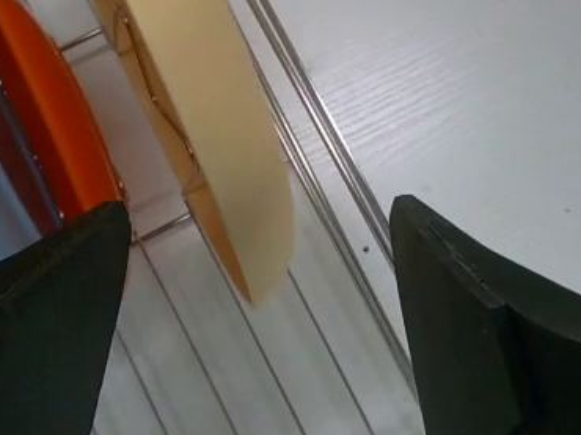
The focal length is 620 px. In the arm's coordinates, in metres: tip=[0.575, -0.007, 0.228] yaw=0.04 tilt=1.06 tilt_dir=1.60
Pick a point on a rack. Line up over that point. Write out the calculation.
Rack: pixel (234, 401)
Where the gripper would land: (262, 217)
Offset right in the picture ≈ -0.018 m
Offset up in the picture ≈ -0.087 m
Picture right, in the arm's axes = (cos(yaw), sin(yaw)) = (cos(0.04), sin(0.04)) = (0.999, 0.040)
Picture up, in the arm's axes = (-sin(yaw), cos(yaw)) = (-0.040, 0.999)
Move = offset right * picture right + offset up * picture up = -0.018 * (0.999, 0.040) + (-0.087) * (-0.040, 0.999) = (-0.015, -0.088) m
New position = tip + move = (0.575, -0.007) + (-0.015, -0.088) = (0.560, -0.095) m
Length of the move = sqrt((-0.015)^2 + (-0.088)^2) = 0.089 m
Lined up before moving (within 0.02 m)? 0.089 >= 0.02, so no
